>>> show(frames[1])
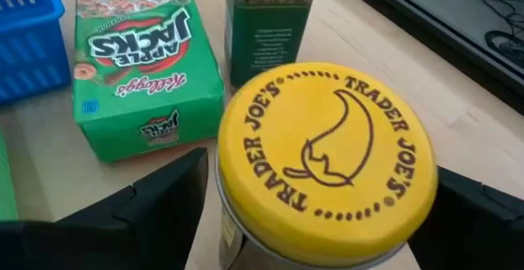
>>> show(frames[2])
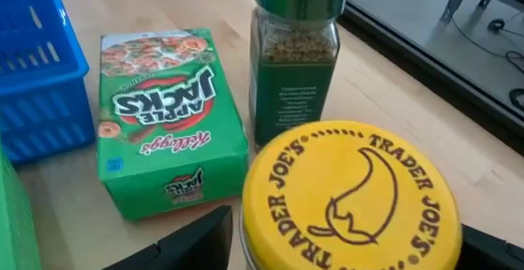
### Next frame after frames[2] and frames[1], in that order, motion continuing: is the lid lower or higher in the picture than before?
higher

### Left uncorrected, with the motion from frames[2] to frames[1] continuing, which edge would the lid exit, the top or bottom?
top

